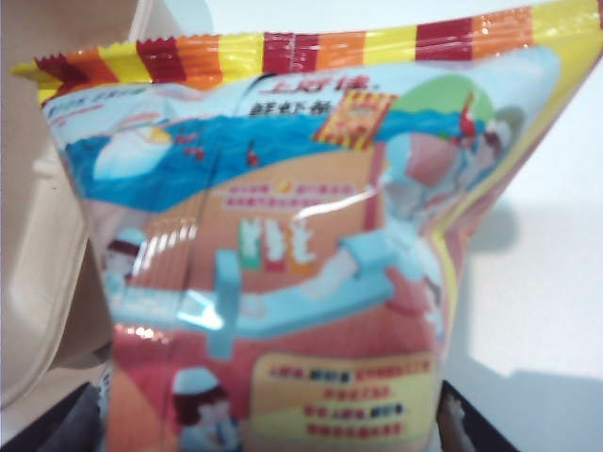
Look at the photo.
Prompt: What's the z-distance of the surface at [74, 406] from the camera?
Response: roughly 7.9 cm

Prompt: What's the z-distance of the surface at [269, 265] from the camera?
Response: roughly 6.4 cm

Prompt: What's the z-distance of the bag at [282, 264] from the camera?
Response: roughly 6.3 cm

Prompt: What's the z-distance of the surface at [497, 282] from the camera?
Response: roughly 13.6 cm

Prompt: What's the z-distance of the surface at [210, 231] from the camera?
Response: roughly 6.7 cm

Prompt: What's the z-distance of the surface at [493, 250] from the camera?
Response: roughly 13.8 cm

